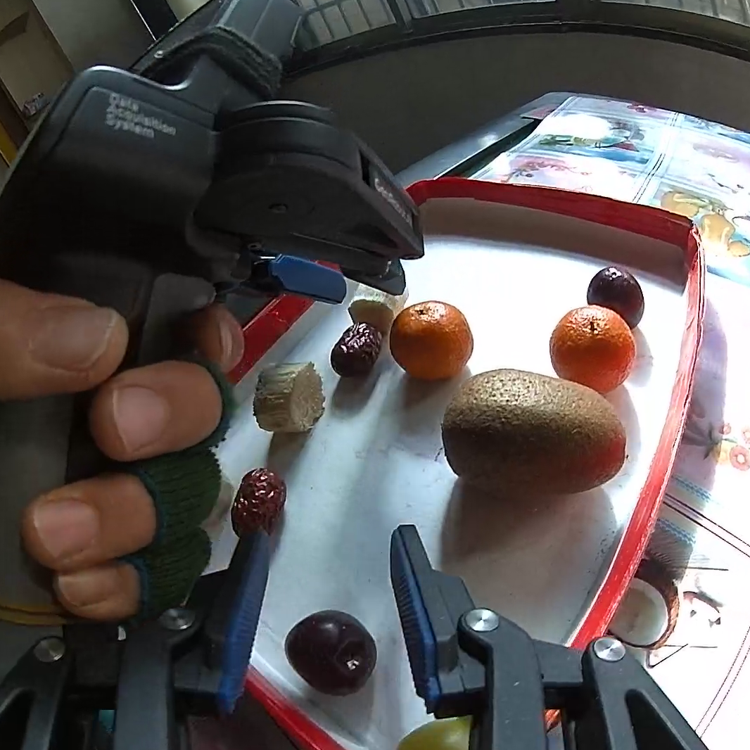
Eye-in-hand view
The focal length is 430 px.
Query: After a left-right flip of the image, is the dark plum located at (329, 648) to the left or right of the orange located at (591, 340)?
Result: right
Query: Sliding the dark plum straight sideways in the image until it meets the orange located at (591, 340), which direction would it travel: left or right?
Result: right
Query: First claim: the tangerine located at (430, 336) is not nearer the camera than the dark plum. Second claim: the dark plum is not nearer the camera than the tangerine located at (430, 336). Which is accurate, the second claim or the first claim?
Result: the first claim
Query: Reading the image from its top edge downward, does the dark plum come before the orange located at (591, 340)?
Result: no
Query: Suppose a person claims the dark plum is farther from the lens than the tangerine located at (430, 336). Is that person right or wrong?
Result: wrong
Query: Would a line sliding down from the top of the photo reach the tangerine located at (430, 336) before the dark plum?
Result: yes
